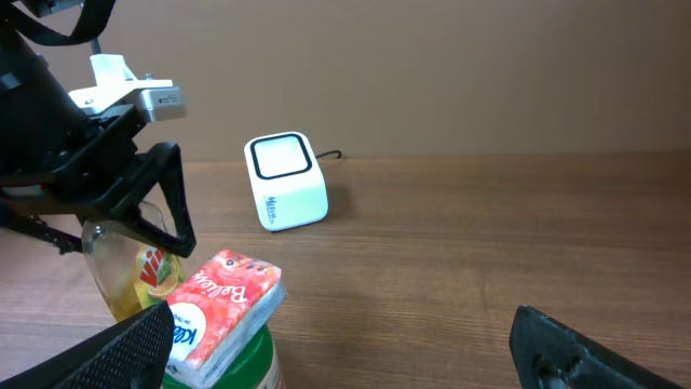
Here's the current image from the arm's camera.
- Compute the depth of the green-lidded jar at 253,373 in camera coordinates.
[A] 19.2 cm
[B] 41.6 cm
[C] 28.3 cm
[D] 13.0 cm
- A
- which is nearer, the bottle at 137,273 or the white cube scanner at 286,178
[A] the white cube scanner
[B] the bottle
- B
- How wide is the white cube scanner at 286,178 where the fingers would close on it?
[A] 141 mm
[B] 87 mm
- B
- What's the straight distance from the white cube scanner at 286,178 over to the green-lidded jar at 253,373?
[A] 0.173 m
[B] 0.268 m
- B
